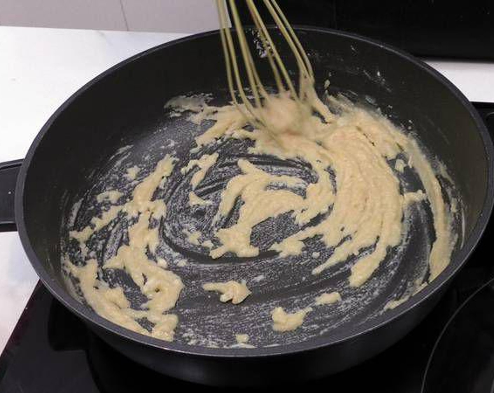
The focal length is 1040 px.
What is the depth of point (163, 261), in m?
0.581
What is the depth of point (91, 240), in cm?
59.7
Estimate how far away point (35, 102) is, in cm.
66.0
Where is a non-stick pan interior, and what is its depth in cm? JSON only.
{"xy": [265, 275], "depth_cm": 56.5}
